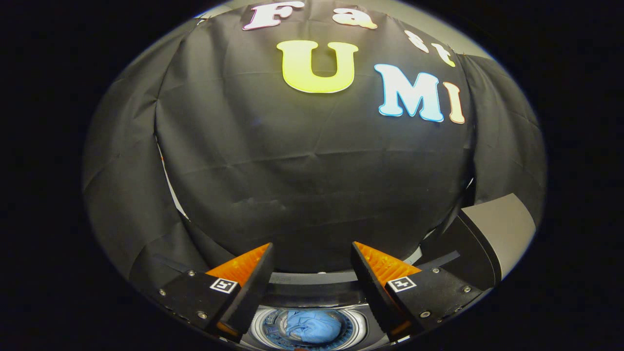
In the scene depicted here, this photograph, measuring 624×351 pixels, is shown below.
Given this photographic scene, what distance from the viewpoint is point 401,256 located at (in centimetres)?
98.0

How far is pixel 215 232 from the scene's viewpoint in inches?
23.08

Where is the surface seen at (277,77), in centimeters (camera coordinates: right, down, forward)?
(-13.7, -42.3, 43.4)

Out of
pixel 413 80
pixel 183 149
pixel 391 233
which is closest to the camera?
pixel 183 149

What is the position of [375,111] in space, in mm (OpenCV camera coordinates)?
(238, -324, 550)

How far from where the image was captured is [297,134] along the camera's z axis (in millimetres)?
539

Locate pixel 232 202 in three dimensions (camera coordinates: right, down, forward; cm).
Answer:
(-32.5, 9.0, 56.1)

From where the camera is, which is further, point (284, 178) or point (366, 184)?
point (366, 184)

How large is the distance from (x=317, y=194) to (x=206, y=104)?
22.82 inches

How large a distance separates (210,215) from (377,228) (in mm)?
810

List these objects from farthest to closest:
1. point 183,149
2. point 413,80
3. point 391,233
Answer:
1. point 391,233
2. point 413,80
3. point 183,149

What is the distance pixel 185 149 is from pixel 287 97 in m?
0.42

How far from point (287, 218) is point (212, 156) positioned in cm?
41.7

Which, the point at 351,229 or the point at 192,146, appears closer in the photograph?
the point at 192,146

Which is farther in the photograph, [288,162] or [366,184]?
[366,184]

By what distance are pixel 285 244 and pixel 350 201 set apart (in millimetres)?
392

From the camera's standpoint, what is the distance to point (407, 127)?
58.3cm

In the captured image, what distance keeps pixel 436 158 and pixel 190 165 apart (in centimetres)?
109.2

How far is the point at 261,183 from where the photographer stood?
57.4 cm

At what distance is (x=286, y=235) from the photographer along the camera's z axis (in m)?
0.69

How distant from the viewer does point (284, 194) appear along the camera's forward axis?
0.62 meters

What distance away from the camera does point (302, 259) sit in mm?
790

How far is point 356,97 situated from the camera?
1.713 ft
